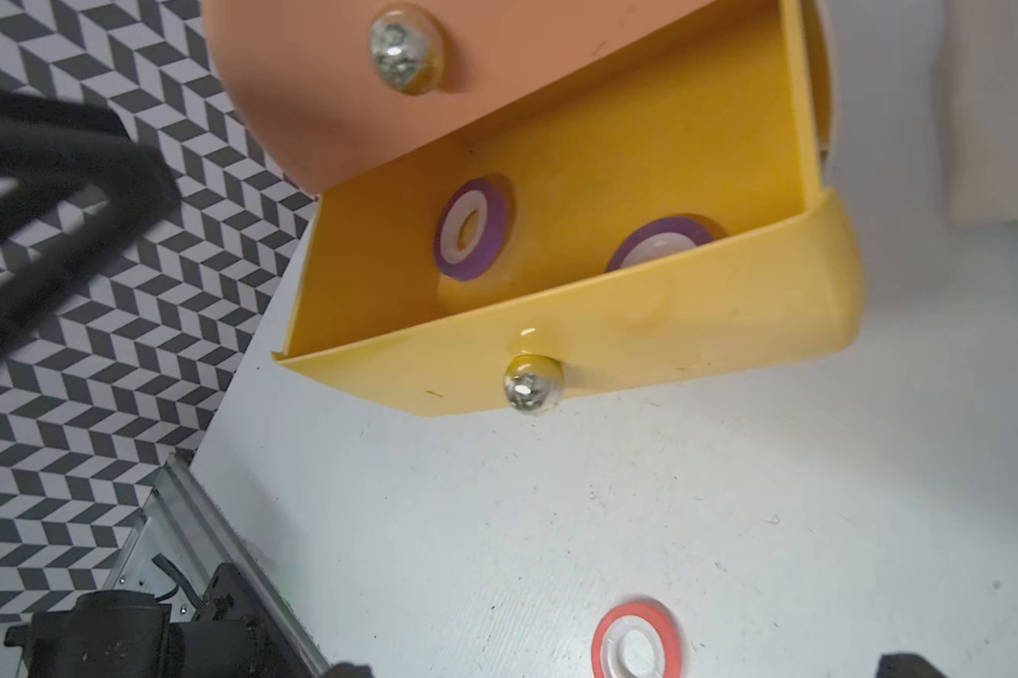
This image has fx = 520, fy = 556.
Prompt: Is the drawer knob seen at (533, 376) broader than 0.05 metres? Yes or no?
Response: no

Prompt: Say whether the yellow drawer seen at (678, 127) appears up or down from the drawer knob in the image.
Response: up

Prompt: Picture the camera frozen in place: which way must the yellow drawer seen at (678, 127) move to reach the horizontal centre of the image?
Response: left

